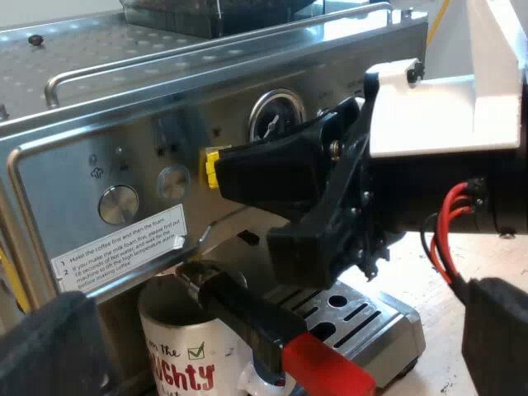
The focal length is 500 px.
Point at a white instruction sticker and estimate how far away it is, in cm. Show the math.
Pixel: (120, 252)
Edges: (57, 280), (185, 226)
Apparent size = √((185 − 57)² + (280 − 226)²) = 139 px
Actual size ≈ 6.7 cm
Distance from the camera = focal length × actual size ÷ apparent size = 500 × 6.7 ÷ 139 = 24.1 cm
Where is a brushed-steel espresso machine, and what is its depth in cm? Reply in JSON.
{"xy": [124, 124], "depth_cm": 22.3}
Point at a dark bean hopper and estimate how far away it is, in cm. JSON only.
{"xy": [190, 13], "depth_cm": 33.0}
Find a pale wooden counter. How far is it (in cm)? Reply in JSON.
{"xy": [429, 280], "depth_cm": 60.2}
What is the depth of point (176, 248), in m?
0.266
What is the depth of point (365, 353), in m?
0.433
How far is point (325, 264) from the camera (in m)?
0.168
